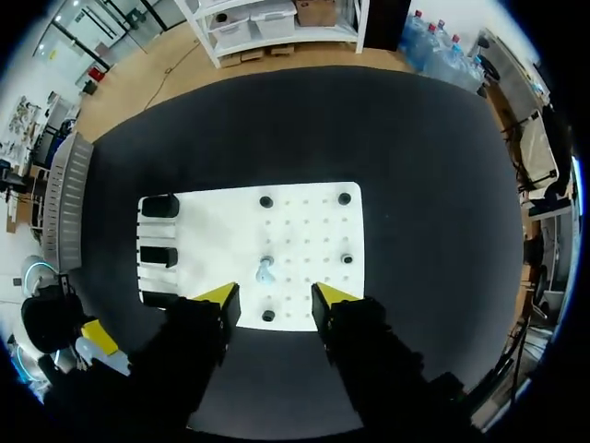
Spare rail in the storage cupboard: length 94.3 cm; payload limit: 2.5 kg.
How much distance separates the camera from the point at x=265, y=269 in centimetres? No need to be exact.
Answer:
About 18 cm
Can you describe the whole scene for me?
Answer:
A white board with a grid of small marks and several black pieces lies on a dark table, with two yellow-tipped gripper fingers reaching in from the bottom. A light grey slotted basket sits at the left edge of the table. Behind it are a wooden-looking floor, a white shelf with boxes and bins, and some large blue-tinted water bottles.
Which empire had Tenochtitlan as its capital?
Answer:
Tenochtitlan was the capital of the Aztec Empire.
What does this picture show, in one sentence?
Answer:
A wide-angle view of a gripper with yellow tips over a white pegboard-like panel on a dark table in a cluttered workspace.
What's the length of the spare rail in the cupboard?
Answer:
94.3 cm
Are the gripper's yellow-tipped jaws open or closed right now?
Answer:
Open
